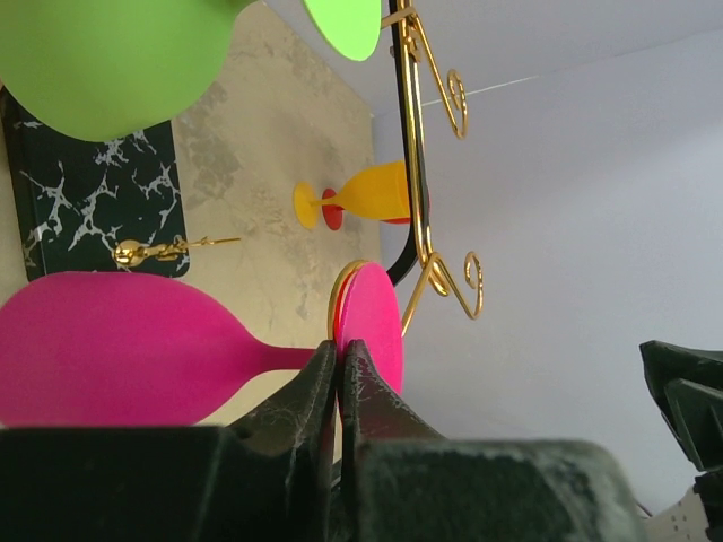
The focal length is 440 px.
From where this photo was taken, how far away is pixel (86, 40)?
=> 18.2 centimeters.
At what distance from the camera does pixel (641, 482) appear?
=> 80.2 centimeters.
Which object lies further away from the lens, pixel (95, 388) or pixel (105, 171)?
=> Pixel (105, 171).
